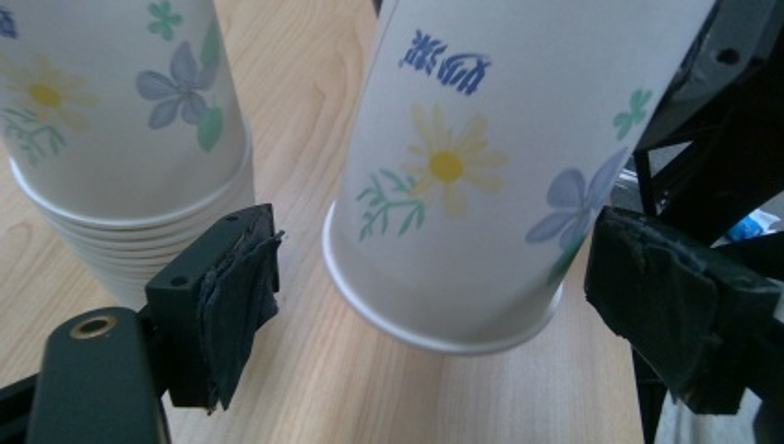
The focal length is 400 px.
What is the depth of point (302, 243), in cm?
23.8
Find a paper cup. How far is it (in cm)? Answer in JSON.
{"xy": [514, 87], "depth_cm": 6.8}
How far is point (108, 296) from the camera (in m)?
0.197
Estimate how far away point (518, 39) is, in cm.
6.4
